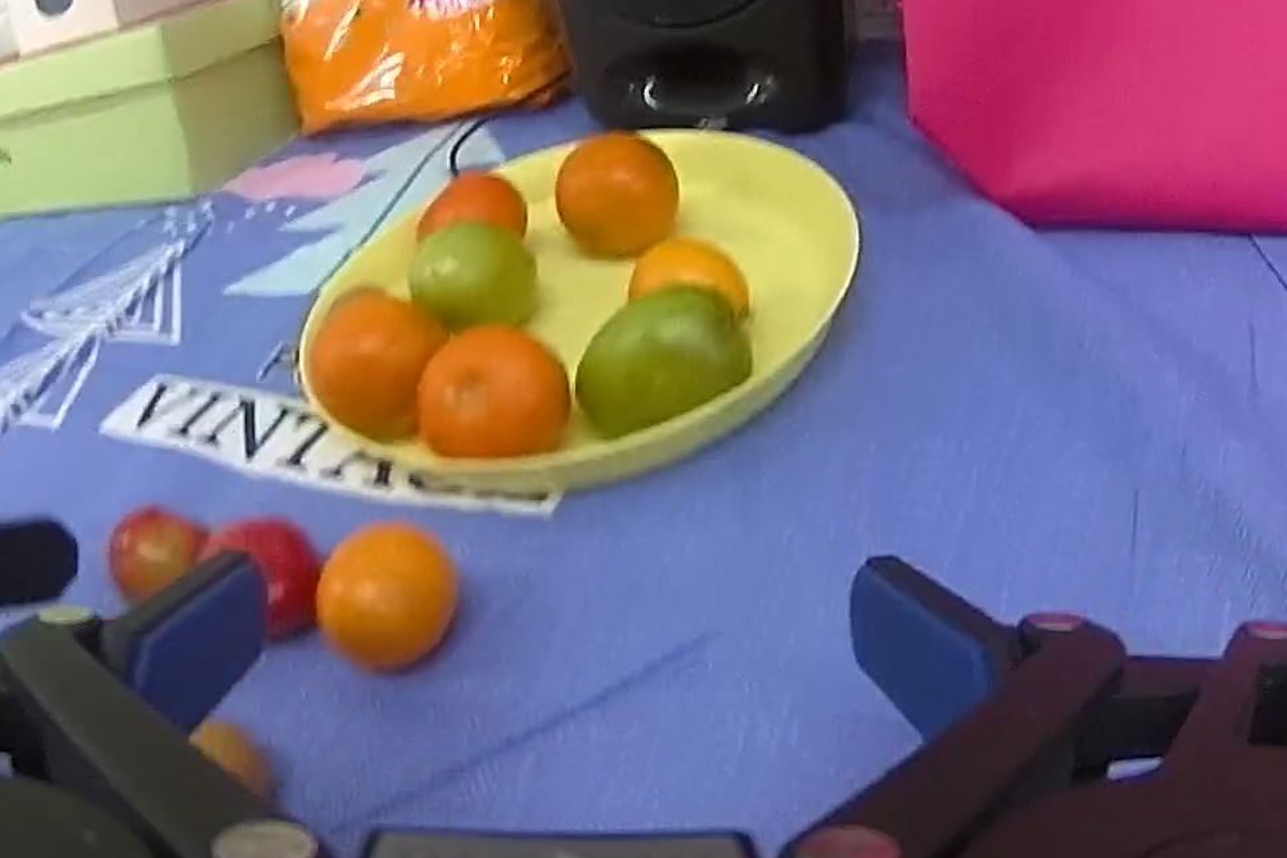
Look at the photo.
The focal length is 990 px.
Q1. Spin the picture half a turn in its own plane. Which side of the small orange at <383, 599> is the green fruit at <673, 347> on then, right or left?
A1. left

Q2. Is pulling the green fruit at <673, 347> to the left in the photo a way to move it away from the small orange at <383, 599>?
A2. no

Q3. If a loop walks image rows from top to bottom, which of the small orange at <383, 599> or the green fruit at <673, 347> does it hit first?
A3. the green fruit

